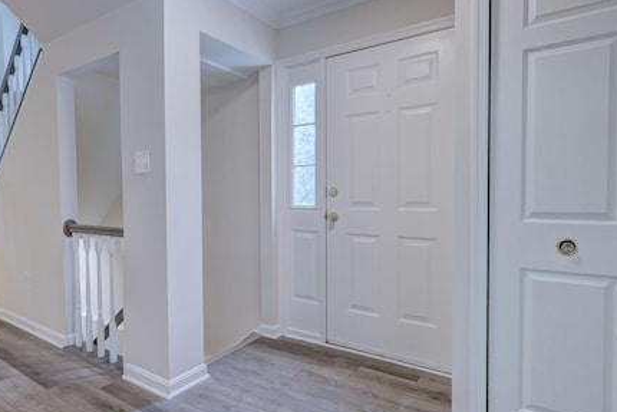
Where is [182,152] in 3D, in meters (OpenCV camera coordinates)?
(-0.70, -0.29, 1.98)

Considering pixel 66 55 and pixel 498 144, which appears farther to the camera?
pixel 66 55

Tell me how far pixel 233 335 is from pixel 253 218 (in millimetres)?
1017

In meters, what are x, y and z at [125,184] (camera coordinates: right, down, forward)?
(-1.07, -0.12, 2.07)

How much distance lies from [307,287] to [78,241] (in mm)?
1659

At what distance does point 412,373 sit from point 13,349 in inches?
106

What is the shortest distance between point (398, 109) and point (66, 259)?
246cm

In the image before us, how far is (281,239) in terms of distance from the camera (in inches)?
109

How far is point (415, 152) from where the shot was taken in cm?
230

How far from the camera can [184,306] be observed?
2.00 metres

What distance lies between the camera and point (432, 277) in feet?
7.52

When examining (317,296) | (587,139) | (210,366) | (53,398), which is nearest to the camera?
(587,139)

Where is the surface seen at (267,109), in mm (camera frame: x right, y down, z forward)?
(-316, -712, 2725)

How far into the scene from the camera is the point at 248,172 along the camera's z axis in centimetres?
289

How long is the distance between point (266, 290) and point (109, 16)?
82.4 inches

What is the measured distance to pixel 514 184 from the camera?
1.51 m

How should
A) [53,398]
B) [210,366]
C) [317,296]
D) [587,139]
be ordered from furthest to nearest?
[317,296] → [210,366] → [53,398] → [587,139]

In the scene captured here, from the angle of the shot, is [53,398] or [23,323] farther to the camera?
[23,323]

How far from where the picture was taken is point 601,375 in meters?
1.40

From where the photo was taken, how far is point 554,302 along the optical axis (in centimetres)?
146

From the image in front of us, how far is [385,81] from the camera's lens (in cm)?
239

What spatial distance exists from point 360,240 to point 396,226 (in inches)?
10.4
